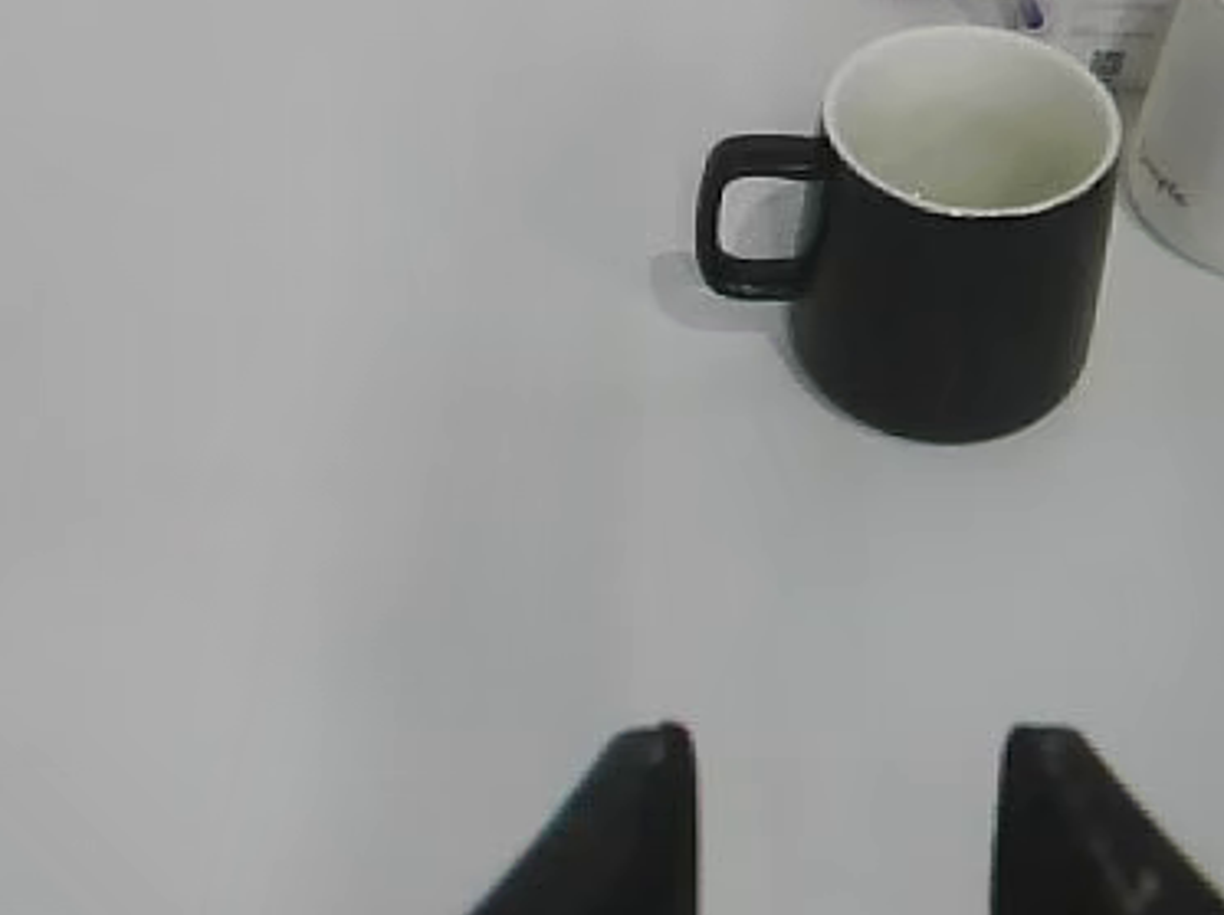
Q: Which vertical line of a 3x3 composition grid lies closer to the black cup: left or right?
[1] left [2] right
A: 2
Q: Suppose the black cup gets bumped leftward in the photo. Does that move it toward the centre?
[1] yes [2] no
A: 1
